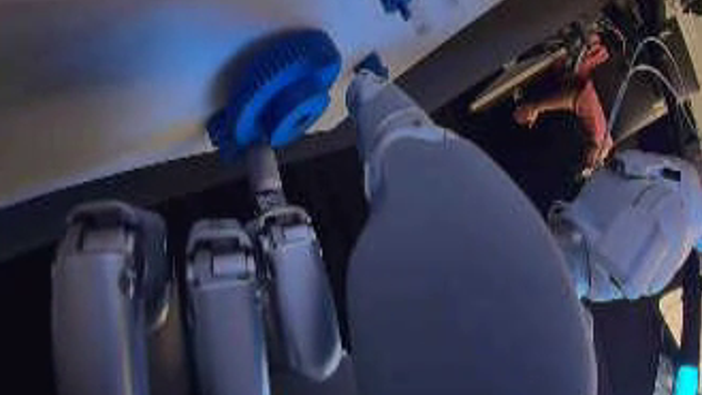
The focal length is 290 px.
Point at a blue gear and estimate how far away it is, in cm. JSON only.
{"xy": [286, 84], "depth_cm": 12.1}
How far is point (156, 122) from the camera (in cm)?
11.6
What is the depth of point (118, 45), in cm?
6.5
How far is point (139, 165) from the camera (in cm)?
14.3
